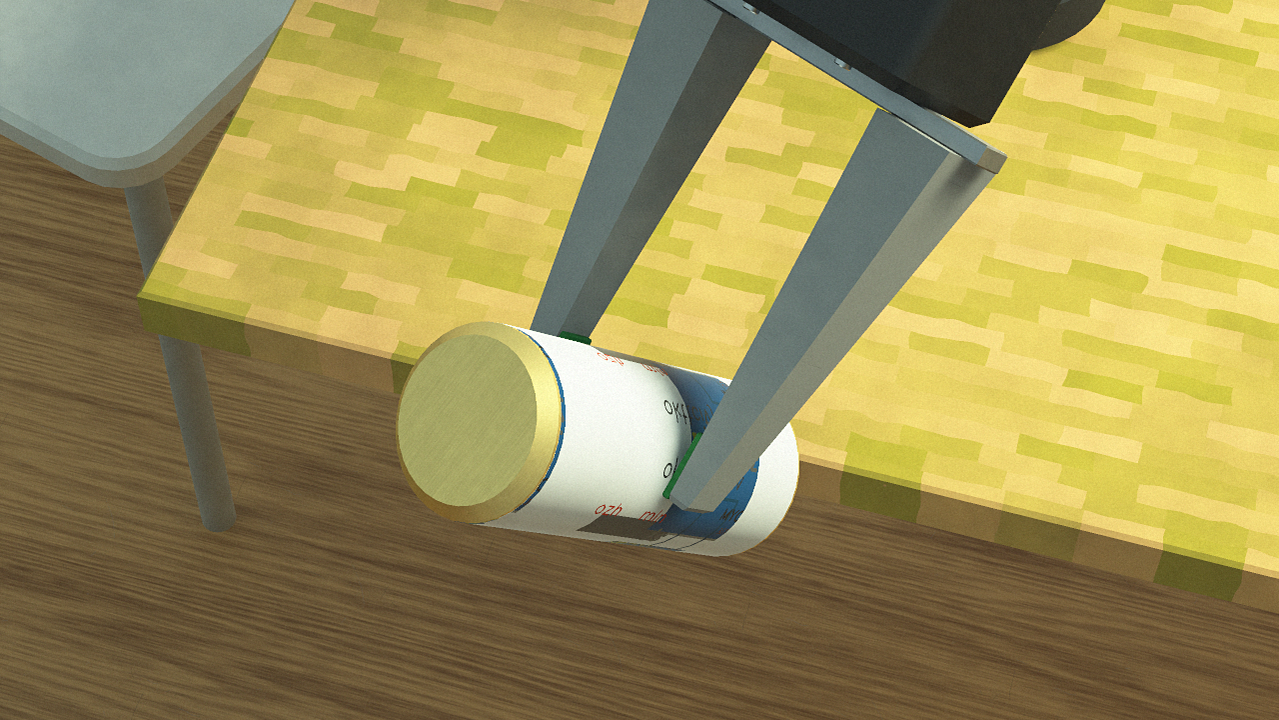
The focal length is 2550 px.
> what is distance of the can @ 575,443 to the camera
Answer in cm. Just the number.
65.9
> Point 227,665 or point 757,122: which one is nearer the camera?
point 757,122
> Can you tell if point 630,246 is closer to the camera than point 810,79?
Yes
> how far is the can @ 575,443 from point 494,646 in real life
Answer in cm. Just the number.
138.6
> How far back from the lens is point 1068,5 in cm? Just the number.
117.5
